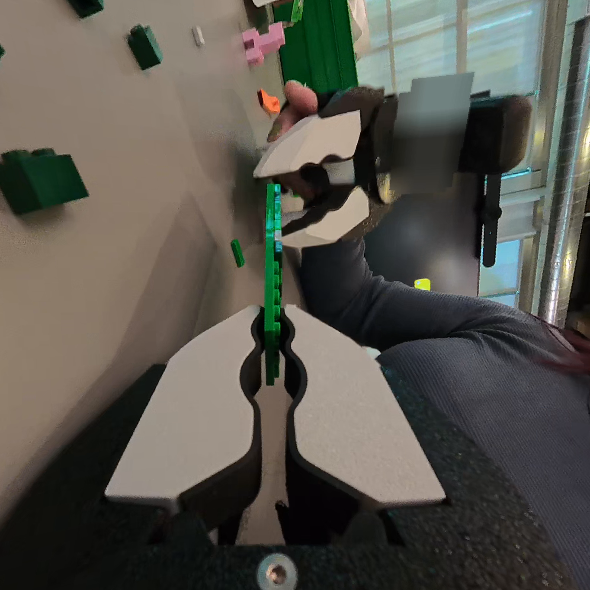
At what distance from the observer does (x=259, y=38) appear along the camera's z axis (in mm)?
368

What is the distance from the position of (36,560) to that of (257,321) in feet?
0.261

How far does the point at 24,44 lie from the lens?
0.283 feet

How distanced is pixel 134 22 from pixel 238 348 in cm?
13.8

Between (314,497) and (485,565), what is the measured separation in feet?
0.099

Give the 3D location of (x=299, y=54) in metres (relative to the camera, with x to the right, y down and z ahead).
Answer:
(0.001, -0.424, 0.685)

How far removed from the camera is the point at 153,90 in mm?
151

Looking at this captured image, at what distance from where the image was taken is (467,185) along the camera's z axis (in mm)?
2997

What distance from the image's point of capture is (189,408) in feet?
0.255

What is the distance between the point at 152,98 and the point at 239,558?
0.536 ft

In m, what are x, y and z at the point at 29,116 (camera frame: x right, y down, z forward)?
(-0.063, -0.041, 0.083)

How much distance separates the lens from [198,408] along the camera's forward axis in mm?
78

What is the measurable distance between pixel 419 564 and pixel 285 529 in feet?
0.687

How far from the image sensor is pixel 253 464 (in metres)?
0.067

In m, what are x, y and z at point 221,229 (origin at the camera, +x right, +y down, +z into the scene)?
(-0.044, -0.036, 0.206)

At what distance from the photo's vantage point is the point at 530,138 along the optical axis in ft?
13.138

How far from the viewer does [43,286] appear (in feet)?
0.249

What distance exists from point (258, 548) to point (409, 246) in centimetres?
326.0
